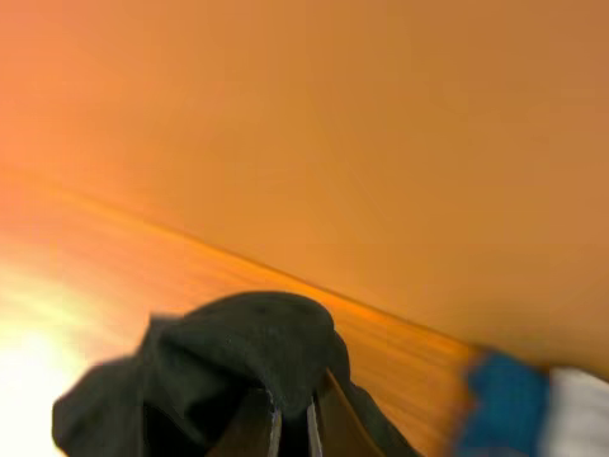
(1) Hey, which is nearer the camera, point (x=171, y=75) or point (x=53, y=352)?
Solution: Point (x=171, y=75).
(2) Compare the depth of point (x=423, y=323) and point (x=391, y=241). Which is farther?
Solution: Point (x=423, y=323).
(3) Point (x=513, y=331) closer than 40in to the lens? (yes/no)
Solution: Yes.
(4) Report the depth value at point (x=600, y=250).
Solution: Approx. 13.8in.
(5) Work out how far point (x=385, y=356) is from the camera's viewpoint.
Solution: Approx. 19.9in.
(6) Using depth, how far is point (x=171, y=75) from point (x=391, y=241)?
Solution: Approx. 10.9in.
